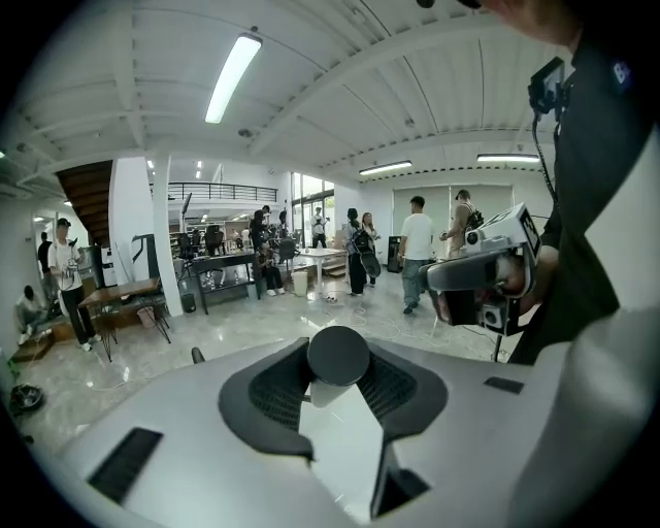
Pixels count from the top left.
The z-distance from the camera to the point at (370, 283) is 3.43 meters.
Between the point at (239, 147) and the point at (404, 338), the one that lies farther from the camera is the point at (239, 147).
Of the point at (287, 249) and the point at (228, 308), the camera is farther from the point at (287, 249).
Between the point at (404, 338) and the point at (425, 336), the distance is 0.27 meters.
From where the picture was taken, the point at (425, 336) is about 1.57 meters away.
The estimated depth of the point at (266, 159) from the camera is 2.73 meters.
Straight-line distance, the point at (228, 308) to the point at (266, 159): 2.97 meters.
